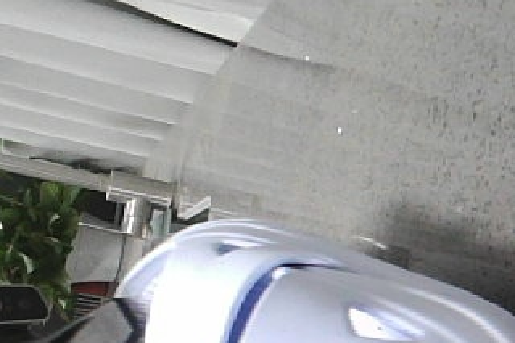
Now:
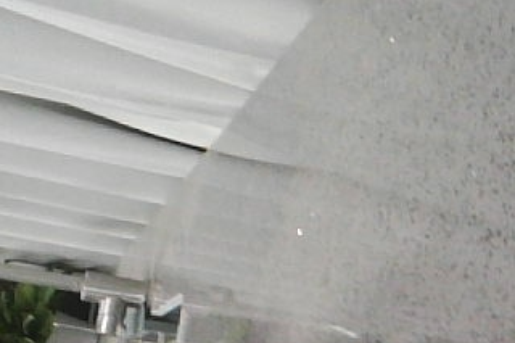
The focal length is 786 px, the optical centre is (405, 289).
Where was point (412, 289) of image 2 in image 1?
[473, 192]
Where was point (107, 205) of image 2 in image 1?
[132, 102]
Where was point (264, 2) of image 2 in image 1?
out of view
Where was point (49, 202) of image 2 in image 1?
[73, 97]
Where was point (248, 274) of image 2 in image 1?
[282, 177]
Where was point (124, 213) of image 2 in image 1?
[150, 112]
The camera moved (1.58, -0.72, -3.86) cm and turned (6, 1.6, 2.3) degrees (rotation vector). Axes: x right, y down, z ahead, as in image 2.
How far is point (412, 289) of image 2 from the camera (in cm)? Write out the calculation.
In image 1: (473, 192)
Lens distortion: small
Corrected for the turn = (473, 192) rotated by (-6, -1.6, -2.3) degrees = (448, 273)
Disparity in x = 448 - 412 = 36 px
Pixels from centre = 448 - 405 = 43 px
Depth = (focal length · move right - pixels from centre · move ahead) / disparity = (786 · 1.58 - 43 · (-3.86)) / 36 = (1241.88 - (-165.98)) / 36 = 1407.86 / 36 = 39.1 cm
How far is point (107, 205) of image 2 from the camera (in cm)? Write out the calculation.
In image 1: (132, 102)
Lens distortion: small
Corrected for the turn = (132, 102) rotated by (-6, -1.6, -2.3) degrees = (107, 197)
Disparity in y = 197 - 205 = -8 px, too small to triangulate
Depth by eye ≈ 130.2 cm
